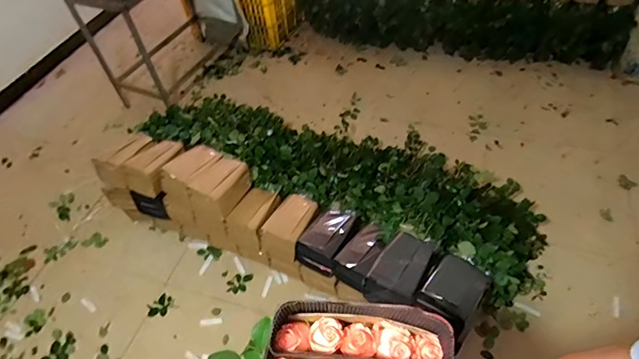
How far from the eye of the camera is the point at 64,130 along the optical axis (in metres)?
2.428

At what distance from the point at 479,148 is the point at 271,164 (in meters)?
1.071

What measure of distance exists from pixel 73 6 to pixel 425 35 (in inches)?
78.58

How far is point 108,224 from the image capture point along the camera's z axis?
191.9cm

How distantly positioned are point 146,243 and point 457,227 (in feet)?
4.321

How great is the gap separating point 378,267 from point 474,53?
6.006 feet

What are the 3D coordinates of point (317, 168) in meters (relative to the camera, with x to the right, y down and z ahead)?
(-0.008, -0.045, 1.760)

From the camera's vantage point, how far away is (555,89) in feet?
7.685

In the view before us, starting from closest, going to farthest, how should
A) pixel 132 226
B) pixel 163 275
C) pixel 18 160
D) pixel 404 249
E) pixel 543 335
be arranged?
pixel 404 249 < pixel 543 335 < pixel 163 275 < pixel 132 226 < pixel 18 160

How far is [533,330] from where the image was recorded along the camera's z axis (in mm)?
1460

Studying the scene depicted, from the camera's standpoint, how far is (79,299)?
1.684m

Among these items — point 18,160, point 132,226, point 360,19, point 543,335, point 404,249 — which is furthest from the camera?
point 360,19

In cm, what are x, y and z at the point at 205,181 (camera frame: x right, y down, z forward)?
(-41.9, 0.9, 151.4)

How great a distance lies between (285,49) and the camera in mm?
2846

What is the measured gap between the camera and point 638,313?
1507mm

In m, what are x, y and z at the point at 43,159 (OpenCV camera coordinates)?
(-1.549, -0.114, 2.304)

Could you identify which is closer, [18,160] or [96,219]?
[96,219]

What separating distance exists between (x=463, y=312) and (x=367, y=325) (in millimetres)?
856

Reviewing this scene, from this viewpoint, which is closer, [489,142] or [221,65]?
[489,142]

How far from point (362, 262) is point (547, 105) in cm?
155.0

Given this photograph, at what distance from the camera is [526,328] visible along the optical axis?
1.461 meters

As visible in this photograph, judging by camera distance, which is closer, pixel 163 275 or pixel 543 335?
pixel 543 335

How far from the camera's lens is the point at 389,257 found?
126.1cm
